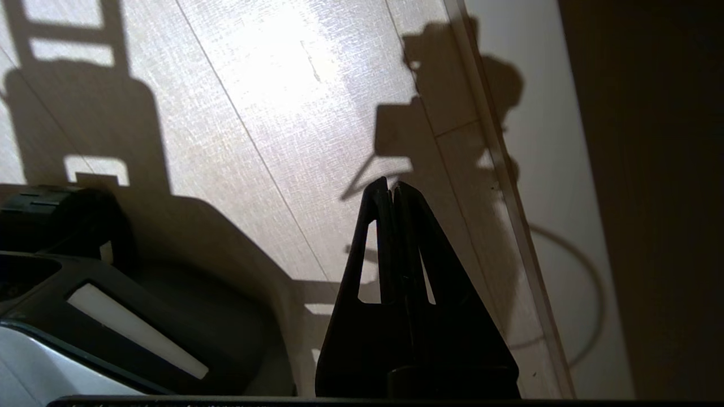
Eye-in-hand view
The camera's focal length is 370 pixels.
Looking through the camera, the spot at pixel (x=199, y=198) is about 463 millimetres away.
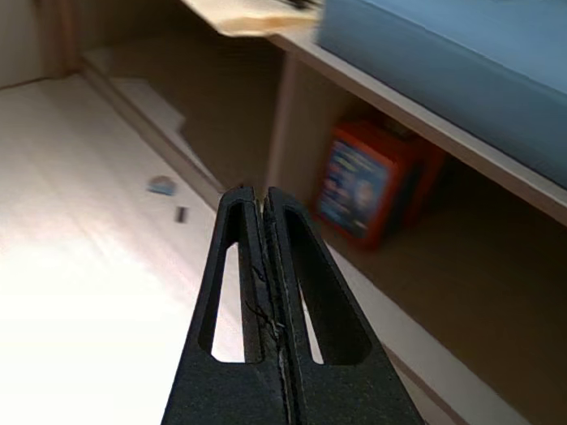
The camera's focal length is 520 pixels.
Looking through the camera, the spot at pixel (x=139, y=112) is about 1213 millimetres away.
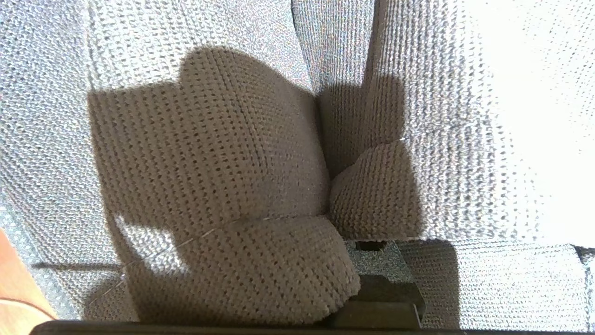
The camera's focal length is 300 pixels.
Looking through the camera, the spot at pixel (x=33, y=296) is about 557 millimetres away.
